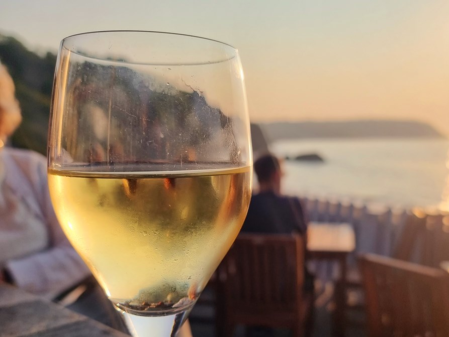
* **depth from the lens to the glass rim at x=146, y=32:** 28 centimetres
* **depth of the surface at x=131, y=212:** 27 centimetres
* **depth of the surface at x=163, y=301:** 28 centimetres
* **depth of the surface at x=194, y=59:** 28 centimetres
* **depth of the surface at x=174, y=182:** 27 centimetres
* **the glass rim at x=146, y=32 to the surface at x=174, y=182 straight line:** 6 centimetres
